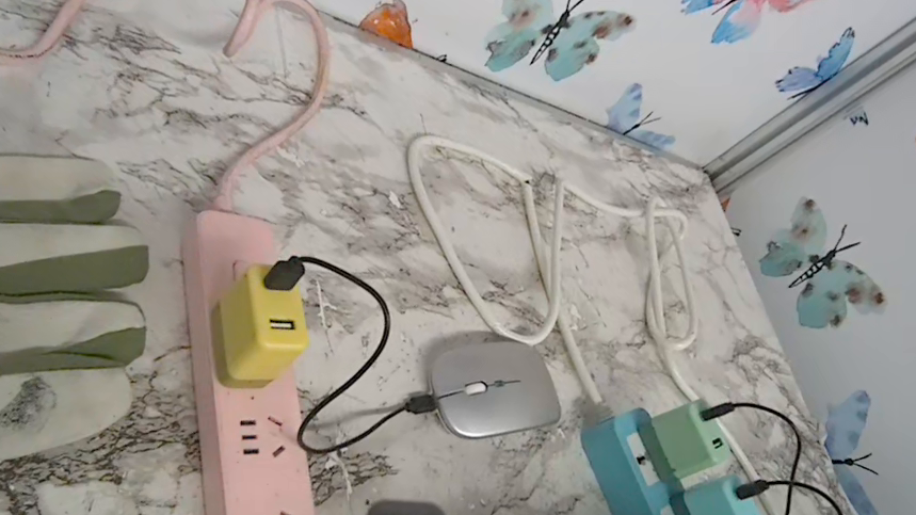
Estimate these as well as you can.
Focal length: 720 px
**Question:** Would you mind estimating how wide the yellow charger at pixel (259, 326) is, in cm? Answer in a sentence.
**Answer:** The estimated width of the yellow charger at pixel (259, 326) is 4.5 cm.

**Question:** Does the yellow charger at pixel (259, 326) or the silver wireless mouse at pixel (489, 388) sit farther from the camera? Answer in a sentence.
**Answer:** Of the yellow charger at pixel (259, 326) and the silver wireless mouse at pixel (489, 388), the camera is farther from the silver wireless mouse.

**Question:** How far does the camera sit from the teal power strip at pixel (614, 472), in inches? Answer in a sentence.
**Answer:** The z-distance from the camera to the teal power strip at pixel (614, 472) is 19.7 in.

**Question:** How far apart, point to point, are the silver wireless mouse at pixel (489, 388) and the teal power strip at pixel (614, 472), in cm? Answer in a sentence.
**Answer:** The real-world distance between the silver wireless mouse at pixel (489, 388) and the teal power strip at pixel (614, 472) is approximately 11.9 cm.

